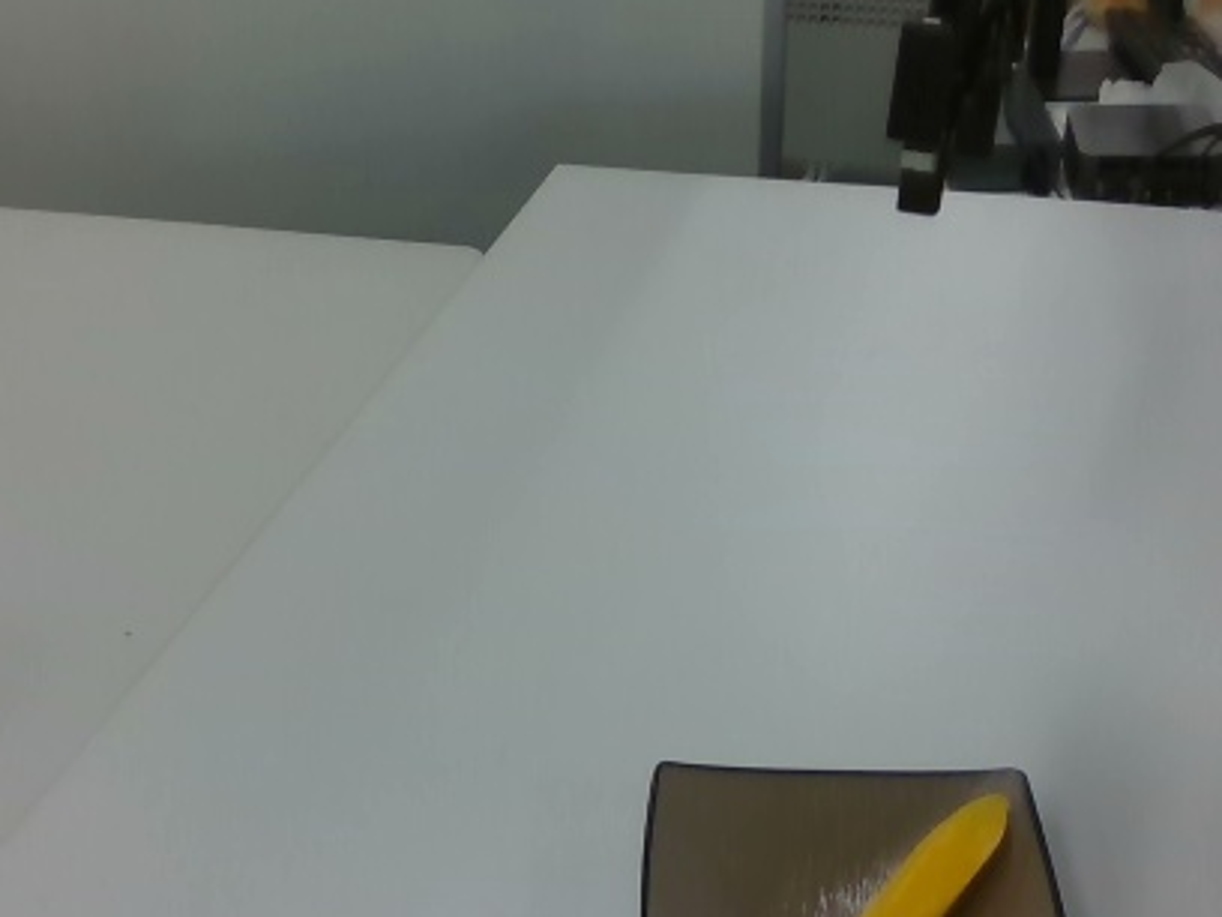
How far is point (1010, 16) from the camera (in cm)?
94.0
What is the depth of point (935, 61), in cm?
89.3
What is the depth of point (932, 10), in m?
0.911
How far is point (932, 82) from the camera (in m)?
0.898
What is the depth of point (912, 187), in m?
0.950
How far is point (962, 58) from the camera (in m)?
0.924
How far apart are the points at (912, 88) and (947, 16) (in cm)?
4.2
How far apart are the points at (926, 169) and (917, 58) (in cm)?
6.2
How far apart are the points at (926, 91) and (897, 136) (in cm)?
2.7
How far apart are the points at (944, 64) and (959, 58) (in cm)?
3.8
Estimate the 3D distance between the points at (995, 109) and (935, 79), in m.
0.126
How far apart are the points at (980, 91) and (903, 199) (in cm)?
10.3
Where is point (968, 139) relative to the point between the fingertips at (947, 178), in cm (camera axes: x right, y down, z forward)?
1.9, -2.9, 2.7
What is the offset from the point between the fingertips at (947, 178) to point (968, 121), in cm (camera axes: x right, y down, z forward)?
1.7, -3.7, 2.1
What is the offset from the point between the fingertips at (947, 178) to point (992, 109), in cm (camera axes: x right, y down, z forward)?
2.8, -4.1, 1.1
